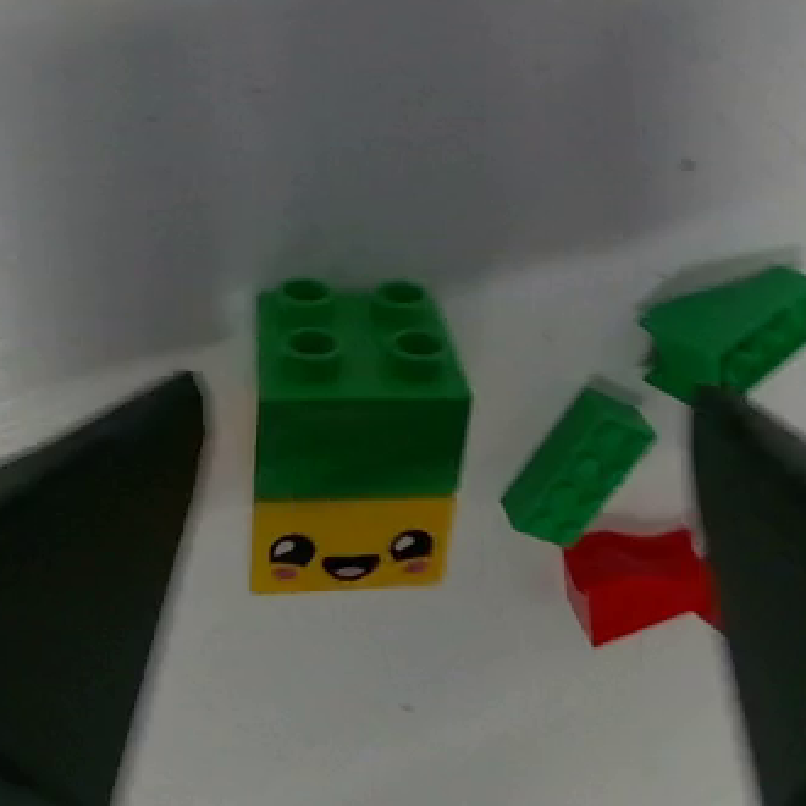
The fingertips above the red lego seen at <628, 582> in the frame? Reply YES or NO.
YES.
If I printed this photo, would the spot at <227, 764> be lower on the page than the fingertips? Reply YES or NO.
YES.
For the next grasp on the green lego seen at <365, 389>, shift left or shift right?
Easy: left.
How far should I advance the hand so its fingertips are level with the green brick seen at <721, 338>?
The green brick seen at <721, 338>: 2.5 centimetres.
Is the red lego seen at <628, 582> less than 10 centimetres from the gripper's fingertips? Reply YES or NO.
YES
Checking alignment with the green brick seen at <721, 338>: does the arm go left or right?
I'm going with right.
